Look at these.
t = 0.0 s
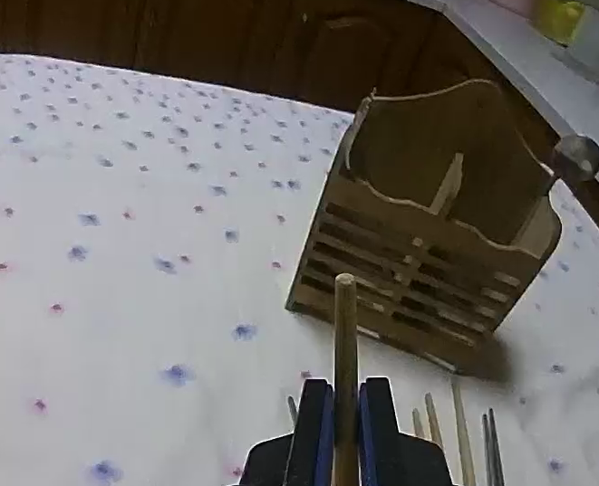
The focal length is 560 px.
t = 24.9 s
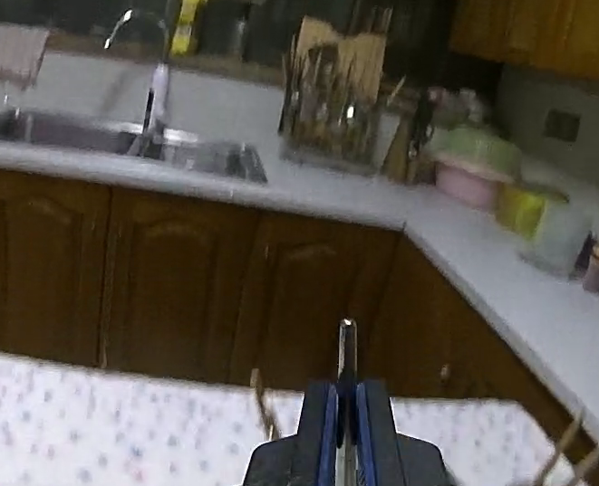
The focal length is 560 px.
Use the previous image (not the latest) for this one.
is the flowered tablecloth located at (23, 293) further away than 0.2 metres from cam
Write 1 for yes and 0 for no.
1

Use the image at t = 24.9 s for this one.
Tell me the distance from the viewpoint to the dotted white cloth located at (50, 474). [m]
0.446

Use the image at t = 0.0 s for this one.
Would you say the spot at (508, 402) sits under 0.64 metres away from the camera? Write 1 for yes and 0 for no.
1

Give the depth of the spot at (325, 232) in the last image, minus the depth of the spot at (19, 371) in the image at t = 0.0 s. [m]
1.076

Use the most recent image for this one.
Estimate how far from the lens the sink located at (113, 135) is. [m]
1.570

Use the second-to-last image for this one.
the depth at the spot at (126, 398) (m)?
0.304

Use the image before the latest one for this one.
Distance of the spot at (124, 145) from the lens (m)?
0.494

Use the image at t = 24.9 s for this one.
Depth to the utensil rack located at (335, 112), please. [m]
1.618

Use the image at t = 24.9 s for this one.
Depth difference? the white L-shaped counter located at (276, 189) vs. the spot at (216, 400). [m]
0.758

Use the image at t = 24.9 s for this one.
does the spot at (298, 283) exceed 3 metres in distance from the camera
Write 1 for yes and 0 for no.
0

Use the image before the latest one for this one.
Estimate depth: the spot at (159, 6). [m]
1.223

